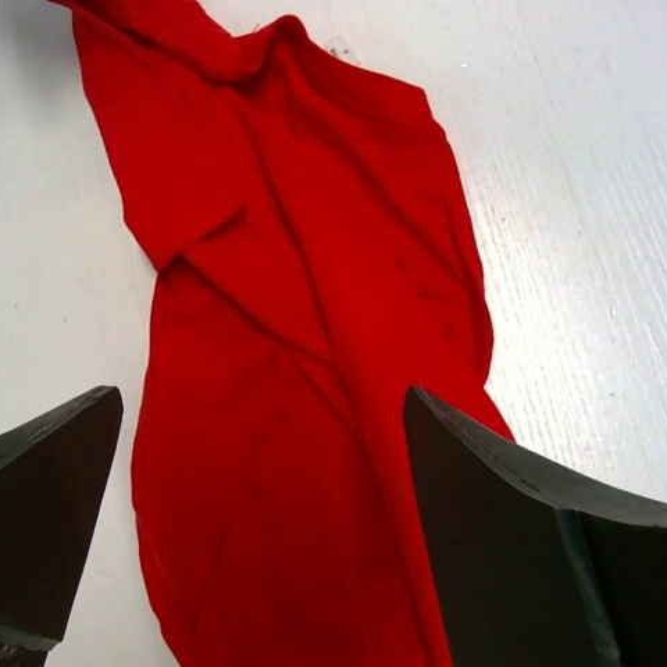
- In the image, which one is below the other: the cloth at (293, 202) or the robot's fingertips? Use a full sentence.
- The robot's fingertips appear below the cloth at (293, 202) in the image.
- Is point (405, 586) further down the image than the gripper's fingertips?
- Yep.
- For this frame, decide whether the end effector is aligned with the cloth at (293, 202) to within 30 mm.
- nope
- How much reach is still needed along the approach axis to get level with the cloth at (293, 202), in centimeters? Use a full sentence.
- Along the gripper's pointing direction, the cloth at (293, 202) lies ahead of the fingertips by 16.9 cm.
